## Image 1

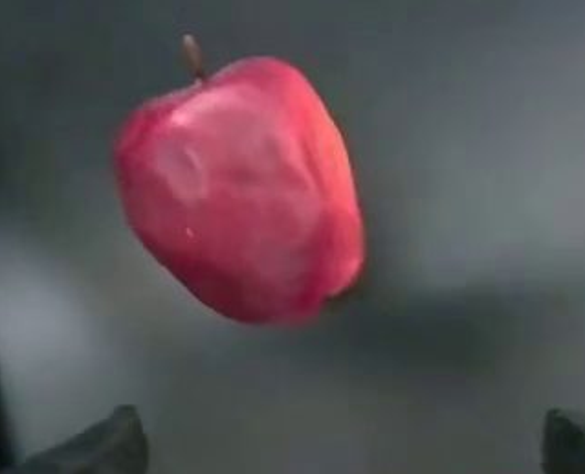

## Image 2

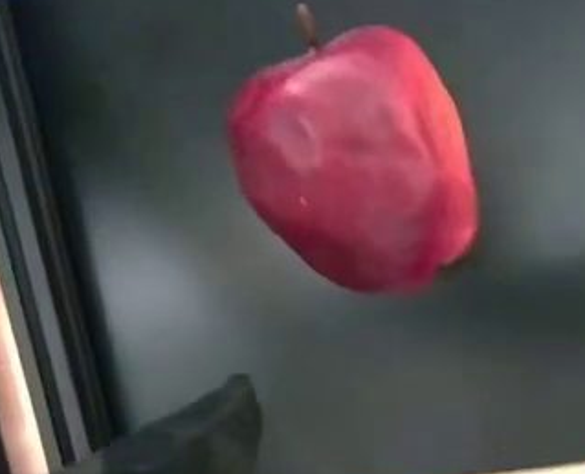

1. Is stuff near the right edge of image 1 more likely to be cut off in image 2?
yes
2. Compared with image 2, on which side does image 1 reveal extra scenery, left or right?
right
